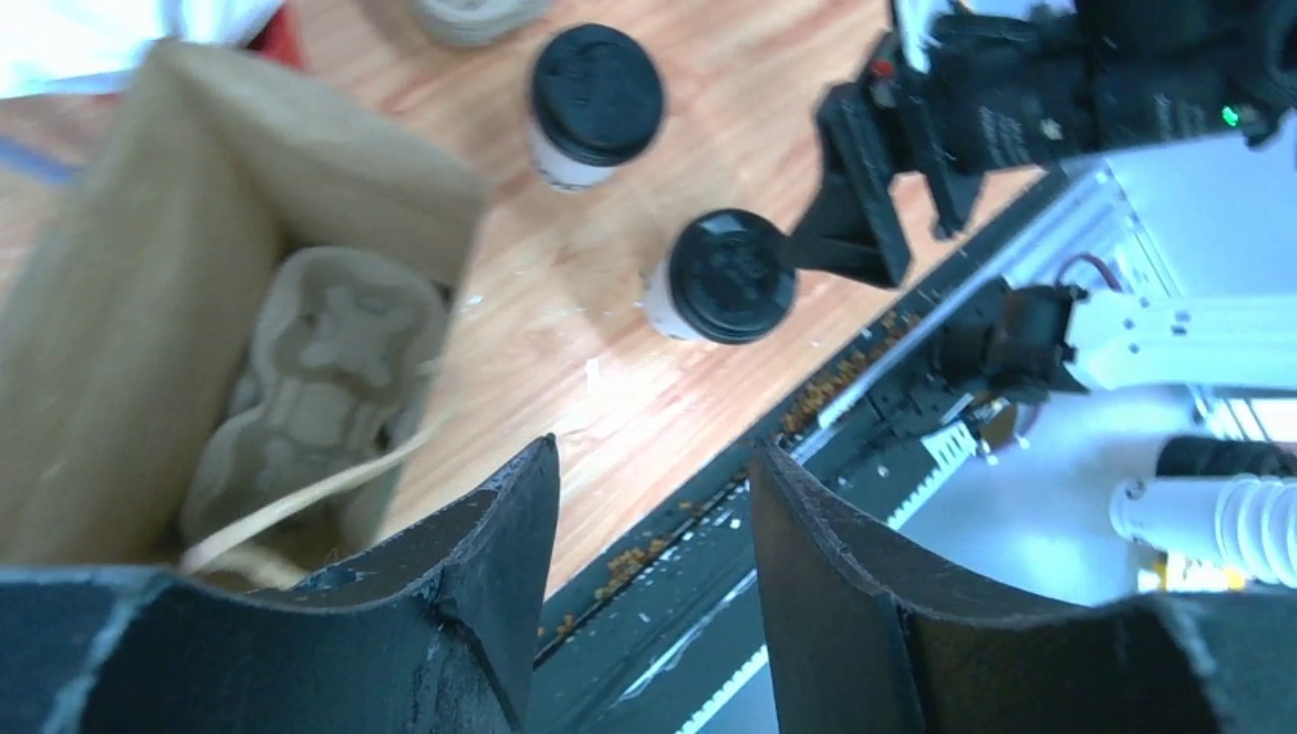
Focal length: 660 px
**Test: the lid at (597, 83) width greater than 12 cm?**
No.

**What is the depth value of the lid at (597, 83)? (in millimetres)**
Around 409 mm.

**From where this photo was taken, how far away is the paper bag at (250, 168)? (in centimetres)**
Around 30.0 cm.

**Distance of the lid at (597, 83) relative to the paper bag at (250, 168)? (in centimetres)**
Around 20.4 cm.

